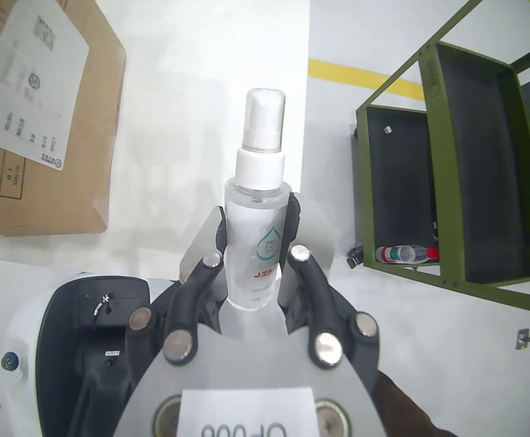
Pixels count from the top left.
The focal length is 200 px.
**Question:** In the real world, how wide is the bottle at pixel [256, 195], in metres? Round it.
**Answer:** I'd estimate 0.04 metres.

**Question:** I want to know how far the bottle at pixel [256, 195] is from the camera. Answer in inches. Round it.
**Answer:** Depth: 4 inches.

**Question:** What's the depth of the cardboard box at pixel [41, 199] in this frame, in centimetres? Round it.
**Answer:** Roughly 15 centimetres from the viewpoint.

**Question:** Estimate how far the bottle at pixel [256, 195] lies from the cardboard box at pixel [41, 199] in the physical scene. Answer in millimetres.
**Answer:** Close to 174 millimetres.

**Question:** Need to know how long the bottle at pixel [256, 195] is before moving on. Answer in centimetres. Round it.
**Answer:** 14 centimetres, roughly.

